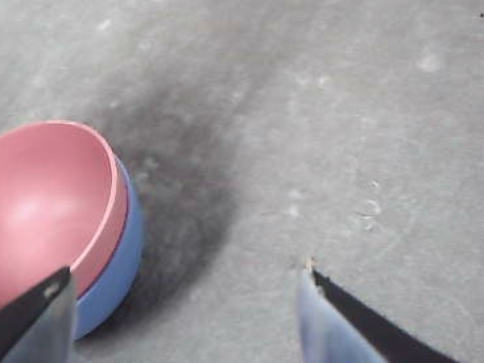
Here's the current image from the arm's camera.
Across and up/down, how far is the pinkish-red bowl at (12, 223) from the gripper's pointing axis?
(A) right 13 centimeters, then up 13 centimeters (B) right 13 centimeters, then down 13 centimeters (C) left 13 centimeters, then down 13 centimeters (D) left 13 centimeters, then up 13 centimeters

C

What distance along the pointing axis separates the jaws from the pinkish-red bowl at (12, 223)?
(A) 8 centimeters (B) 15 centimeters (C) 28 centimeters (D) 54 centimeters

C

